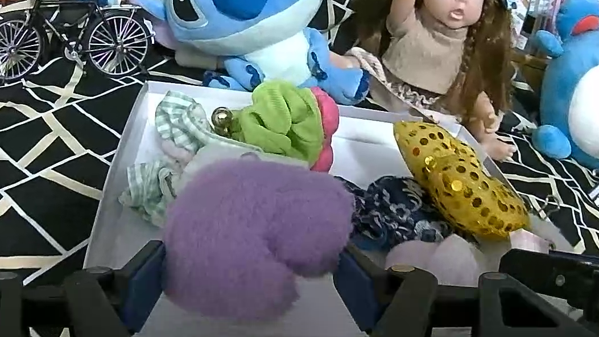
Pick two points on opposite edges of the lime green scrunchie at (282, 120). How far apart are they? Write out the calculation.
Physical size ≈ 5.5 cm
Opposite edges: (244, 107), (323, 131)
Size in the image = √((323 - 244)² + (131 - 107)²) = 83 px
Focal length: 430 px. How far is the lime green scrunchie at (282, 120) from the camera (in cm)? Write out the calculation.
Depth = focal length · physical size / size in the image = 430 · 5.5 / 83 = 28.5 cm
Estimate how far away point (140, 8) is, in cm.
40.5
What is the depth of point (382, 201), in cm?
25.7
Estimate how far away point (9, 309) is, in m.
0.072
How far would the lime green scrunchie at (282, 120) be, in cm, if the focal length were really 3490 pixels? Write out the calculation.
Depth = focal length · physical size / size in the image = 3490 · 5.5 / 83 = 231.3 cm
